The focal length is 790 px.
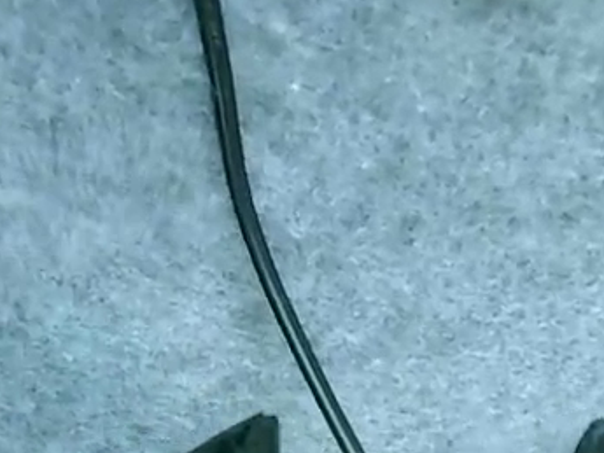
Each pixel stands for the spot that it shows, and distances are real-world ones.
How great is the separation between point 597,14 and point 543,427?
105 millimetres

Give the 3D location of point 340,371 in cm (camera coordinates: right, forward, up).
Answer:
(1.0, 20.2, -3.8)

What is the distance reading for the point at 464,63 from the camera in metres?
0.168

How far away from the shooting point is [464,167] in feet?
0.581

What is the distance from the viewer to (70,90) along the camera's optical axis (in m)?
0.178

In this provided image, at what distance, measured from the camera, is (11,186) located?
18.9 centimetres

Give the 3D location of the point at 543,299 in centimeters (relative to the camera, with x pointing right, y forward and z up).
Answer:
(5.9, 18.9, -1.8)

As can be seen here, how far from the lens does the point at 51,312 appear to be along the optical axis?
7.96 inches

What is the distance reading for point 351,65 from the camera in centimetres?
17.0

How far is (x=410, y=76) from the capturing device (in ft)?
0.558

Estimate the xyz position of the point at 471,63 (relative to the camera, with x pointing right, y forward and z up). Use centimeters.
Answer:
(3.6, 16.8, 3.4)

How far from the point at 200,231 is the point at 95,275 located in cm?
3.0

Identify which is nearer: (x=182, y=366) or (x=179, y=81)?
(x=179, y=81)

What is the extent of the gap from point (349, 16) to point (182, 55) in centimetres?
3.6

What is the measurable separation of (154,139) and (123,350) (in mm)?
59

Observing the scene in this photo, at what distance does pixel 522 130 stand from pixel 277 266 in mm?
65

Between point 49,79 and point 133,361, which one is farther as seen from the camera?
point 133,361

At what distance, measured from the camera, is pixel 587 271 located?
0.185 m

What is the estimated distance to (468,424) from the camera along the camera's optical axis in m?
0.206

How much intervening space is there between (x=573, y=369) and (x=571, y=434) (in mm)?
21
